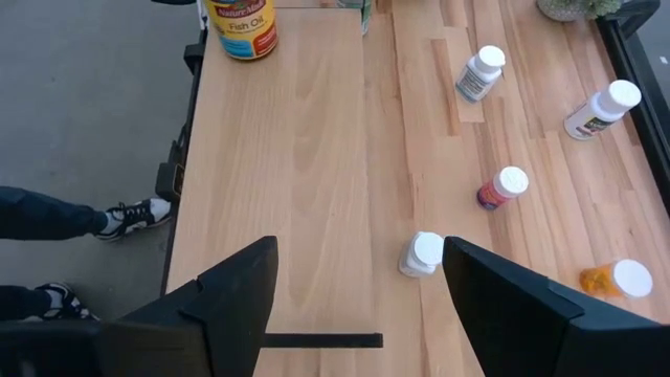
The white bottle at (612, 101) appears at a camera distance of 18.6in.
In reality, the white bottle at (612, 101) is 2.0in wide.
